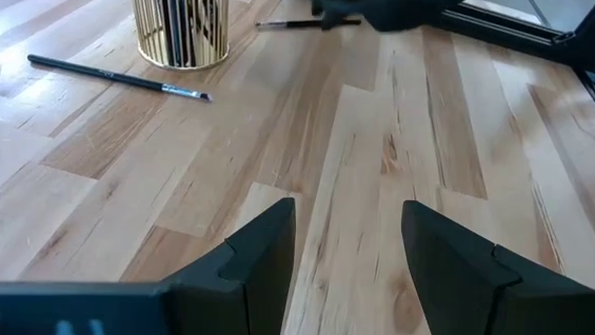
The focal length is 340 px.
is the thin black-handled makeup brush at (113, 76) on the gripper's right side
Answer yes or no.
No

In the approach direction, what's the distance between the fingertips and the thin black-handled makeup brush at (113, 76) (inches)? A rough figure will do.
Approx. 7 inches

In the wrist cam, what up/down offset separates the end effector's pointing axis from the thin black-handled makeup brush at (113, 76) (inches)? A rough figure will do.
Up: 1 inch

